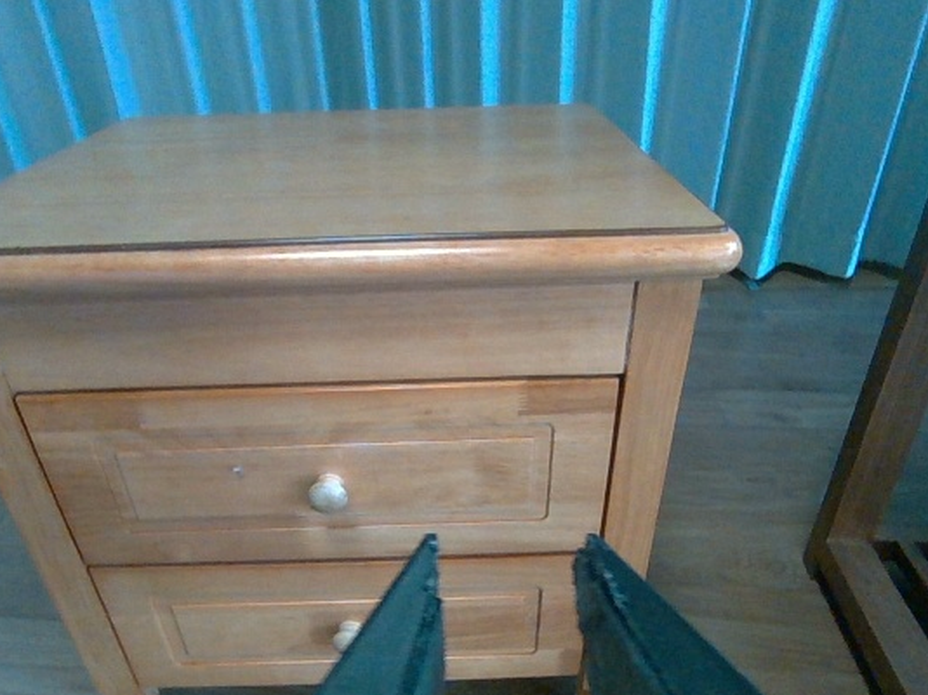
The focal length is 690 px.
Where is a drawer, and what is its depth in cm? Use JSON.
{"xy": [165, 475], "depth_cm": 46.8}
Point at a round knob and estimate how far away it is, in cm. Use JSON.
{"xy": [327, 496], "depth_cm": 45.3}
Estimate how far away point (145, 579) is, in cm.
52.6
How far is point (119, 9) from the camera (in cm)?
124.6
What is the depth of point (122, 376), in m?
0.42
